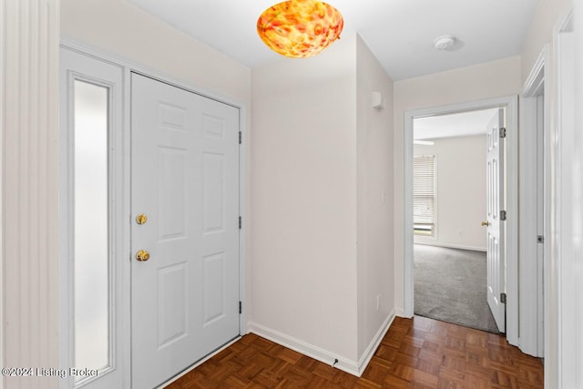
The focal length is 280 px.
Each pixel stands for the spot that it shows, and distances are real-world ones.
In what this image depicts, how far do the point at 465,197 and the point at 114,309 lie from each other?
632 centimetres

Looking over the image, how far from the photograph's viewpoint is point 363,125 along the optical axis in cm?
208

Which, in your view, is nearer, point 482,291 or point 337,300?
point 337,300

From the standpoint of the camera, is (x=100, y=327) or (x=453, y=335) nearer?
(x=100, y=327)

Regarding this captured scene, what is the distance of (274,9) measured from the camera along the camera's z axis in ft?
3.60

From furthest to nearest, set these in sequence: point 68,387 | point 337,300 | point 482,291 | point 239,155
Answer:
point 482,291 > point 239,155 > point 337,300 > point 68,387

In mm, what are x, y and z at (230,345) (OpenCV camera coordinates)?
(-496, 1239, 2334)

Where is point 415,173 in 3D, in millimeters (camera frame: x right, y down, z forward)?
(2834, -477, 6492)

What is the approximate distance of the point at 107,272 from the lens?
1.63 m

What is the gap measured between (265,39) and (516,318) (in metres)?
2.78

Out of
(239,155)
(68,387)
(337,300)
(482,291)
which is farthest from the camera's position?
(482,291)

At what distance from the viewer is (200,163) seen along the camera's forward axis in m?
2.10

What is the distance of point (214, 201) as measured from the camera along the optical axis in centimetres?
223

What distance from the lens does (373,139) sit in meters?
2.29

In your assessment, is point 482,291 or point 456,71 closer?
point 456,71

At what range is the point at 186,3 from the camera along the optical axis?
1.69 metres

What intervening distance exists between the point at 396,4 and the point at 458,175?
520 cm

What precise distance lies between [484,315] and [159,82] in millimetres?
3532

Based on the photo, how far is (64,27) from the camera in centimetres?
140

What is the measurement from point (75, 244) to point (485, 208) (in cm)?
658

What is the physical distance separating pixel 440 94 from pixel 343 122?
4.11 ft

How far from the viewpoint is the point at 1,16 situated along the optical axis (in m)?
0.58

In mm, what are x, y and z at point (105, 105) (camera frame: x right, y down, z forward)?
(-1057, -507, 1617)
